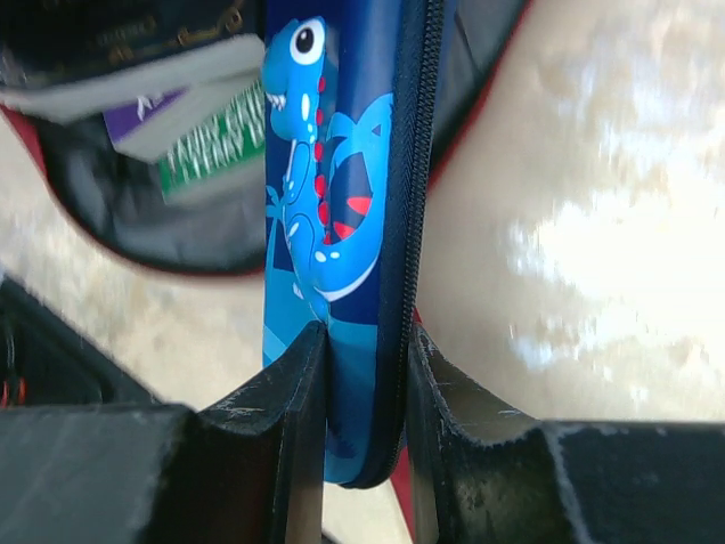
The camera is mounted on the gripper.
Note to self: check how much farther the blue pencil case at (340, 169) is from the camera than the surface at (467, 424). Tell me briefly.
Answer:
5.6 centimetres behind.
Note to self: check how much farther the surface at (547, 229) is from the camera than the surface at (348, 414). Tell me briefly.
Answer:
8.7 centimetres behind.
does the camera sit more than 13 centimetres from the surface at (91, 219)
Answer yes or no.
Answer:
yes
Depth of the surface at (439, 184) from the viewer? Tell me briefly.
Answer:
23.1 centimetres or so.
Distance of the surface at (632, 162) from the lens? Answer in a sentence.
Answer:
Its depth is about 20.4 centimetres.
